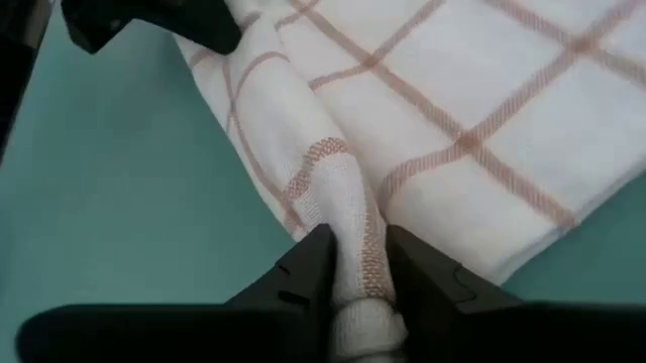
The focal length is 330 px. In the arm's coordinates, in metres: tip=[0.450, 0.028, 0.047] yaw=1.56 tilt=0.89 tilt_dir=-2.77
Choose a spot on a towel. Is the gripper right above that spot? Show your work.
Towel: pixel (474, 111)
Going straight down, the gripper lands at: (357, 238)
Error right in the picture: about 0.044 m
Error up in the picture: about 0.052 m
Picture right, in the arm's axes = (cos(yaw), sin(yaw)) = (cos(1.56), sin(1.56)) = (0.011, 1.000)
Picture up, in the arm's axes = (-sin(yaw), cos(yaw)) = (-1.000, 0.011)
Move = error right * picture right + error up * picture up = 0.044 * (0.011, 1.000) + 0.052 * (-1.000, 0.011) = (-0.052, 0.045) m
Goal = tip + move = (0.450, 0.028) + (-0.052, 0.045) = (0.398, 0.073) m
Distance to move = sqrt((-0.052)^2 + 0.045^2) = 0.069 m
Lined up (within 0.02 m)? 0.069 >= 0.02, so no
